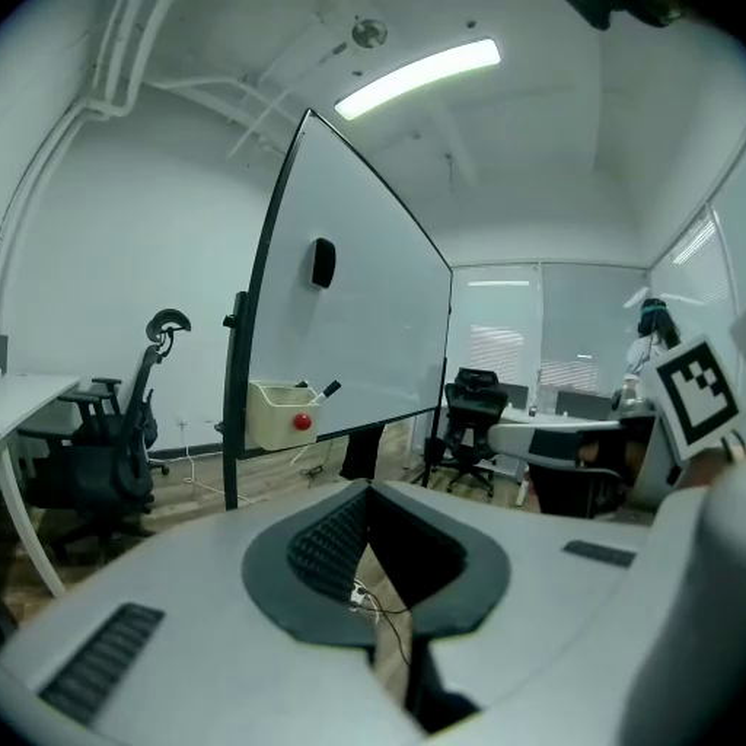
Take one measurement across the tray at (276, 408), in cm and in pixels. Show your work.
Real size ≈ 12.3 cm
Edges: (286, 383), (286, 448)
Apparent size = 448 - 383 = 65 px
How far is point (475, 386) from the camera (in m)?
1.633
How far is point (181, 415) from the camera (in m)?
1.652
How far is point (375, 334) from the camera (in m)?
0.718
